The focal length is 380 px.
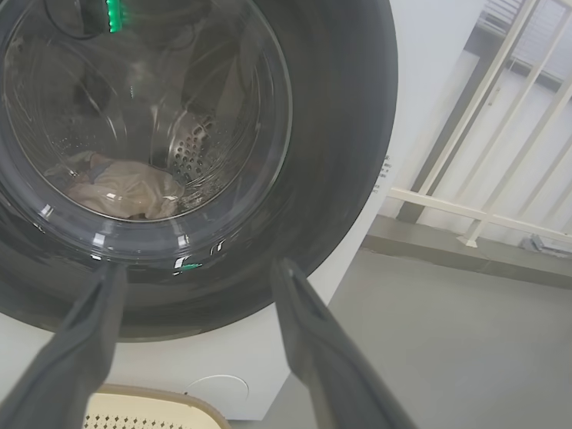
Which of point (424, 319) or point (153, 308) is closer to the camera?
point (153, 308)

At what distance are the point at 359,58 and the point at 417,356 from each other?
2.867 ft

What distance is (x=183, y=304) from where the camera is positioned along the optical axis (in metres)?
0.402

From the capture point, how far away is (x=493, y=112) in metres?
1.657

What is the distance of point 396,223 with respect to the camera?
178.5 centimetres

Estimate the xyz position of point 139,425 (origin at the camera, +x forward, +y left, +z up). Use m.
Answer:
(0.449, 0.188, -0.278)

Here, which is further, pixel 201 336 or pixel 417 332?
pixel 417 332

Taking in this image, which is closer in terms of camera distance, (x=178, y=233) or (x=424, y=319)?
(x=178, y=233)

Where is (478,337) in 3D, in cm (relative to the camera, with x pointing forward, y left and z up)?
(122.6, -57.2, -37.5)

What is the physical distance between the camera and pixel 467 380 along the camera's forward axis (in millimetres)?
999

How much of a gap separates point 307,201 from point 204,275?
0.448 feet

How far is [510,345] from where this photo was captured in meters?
1.261

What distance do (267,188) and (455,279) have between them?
4.664 feet

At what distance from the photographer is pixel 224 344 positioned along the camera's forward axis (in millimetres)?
497

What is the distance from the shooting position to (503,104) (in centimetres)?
165.2

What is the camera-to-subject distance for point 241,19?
328 millimetres

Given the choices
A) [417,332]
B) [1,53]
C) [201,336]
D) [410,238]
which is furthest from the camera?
[410,238]

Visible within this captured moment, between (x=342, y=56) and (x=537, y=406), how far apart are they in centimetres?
107.3

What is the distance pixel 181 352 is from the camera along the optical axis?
479mm

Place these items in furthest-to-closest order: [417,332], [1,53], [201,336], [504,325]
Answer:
[504,325], [417,332], [201,336], [1,53]

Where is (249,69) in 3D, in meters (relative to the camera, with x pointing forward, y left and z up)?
(0.356, 0.034, 0.135)

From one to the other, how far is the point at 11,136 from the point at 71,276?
15.0 cm

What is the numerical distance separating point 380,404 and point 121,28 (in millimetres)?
355
